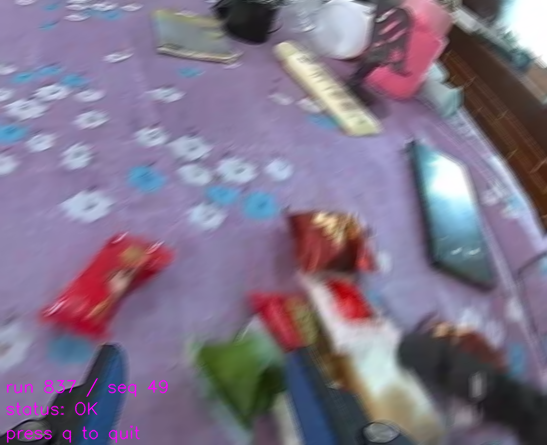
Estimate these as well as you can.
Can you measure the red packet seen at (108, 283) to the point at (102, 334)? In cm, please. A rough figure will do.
2 centimeters
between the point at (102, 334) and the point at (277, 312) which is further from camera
the point at (277, 312)
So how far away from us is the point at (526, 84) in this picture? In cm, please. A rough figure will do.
91 centimeters
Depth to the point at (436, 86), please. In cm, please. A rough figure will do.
50 centimeters
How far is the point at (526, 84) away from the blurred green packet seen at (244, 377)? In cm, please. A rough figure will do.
116 centimeters
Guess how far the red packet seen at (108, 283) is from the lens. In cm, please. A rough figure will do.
16 centimeters
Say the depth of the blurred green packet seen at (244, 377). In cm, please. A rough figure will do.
14 centimeters
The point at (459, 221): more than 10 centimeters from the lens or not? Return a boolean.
true
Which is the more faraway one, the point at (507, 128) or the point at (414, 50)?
the point at (507, 128)
